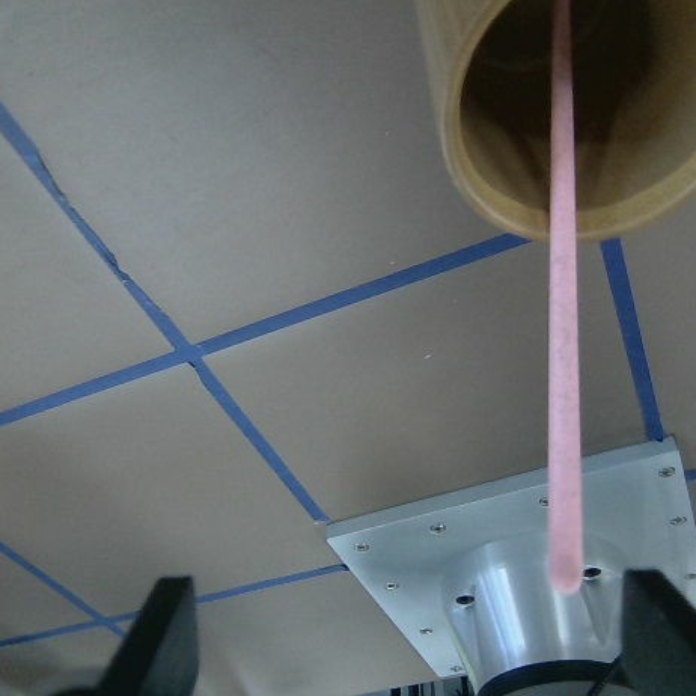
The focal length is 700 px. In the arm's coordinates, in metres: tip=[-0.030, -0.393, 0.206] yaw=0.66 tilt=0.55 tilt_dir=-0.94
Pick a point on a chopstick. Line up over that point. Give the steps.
Chopstick: at (564, 303)
Spot straight below the gripper: (381, 175)
Error right in the picture ≈ 0.043 m
Error up in the picture ≈ 0.040 m, after correcting for the viewing angle (in raw pixels, the point is below the landing spot)
Picture right, in the arm's axes = (cos(yaw), sin(yaw)) = (cos(0.66), sin(0.66)) = (0.790, 0.613)
Picture up, in the arm's axes = (-sin(yaw), cos(yaw)) = (-0.613, 0.790)
Move = error right × picture right + error up × picture up = 0.043 × (0.790, 0.613) + 0.040 × (-0.613, 0.790) = (0.009, 0.058) m
Target = tip + move = (-0.030, -0.393) + (0.009, 0.058) = (-0.021, -0.335) m
Length of the move = √(0.009² + 0.058²) = 0.059 m
Already lined up (within 0.02 m)? 0.059 ≥ 0.02, so no
